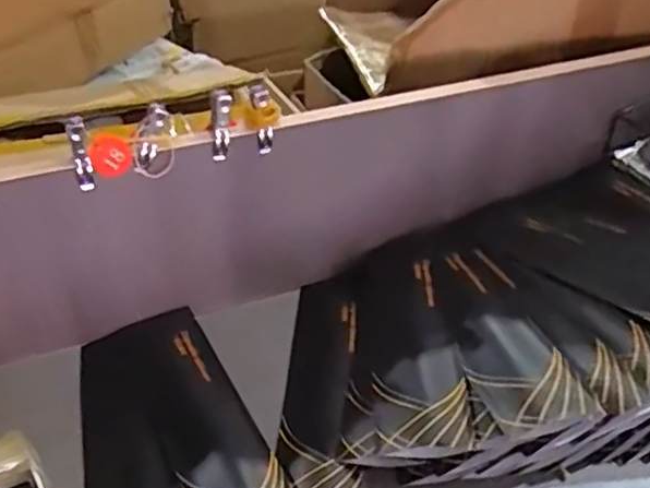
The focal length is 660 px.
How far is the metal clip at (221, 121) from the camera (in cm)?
58.1
